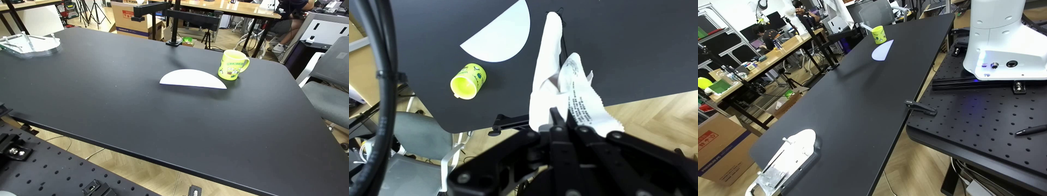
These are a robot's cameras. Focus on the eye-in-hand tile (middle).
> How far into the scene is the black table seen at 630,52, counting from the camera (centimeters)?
57.0 centimetres
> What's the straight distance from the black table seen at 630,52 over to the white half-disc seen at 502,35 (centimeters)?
37.6 centimetres
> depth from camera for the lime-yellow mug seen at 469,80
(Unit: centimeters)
61.7 centimetres
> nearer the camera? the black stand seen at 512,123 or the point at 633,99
The black stand seen at 512,123
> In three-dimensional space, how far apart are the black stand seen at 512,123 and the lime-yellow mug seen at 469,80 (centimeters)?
19.6 centimetres
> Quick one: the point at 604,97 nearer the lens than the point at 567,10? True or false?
False
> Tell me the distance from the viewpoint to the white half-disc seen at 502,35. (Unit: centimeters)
60.8 centimetres
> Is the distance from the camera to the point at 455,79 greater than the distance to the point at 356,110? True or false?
False
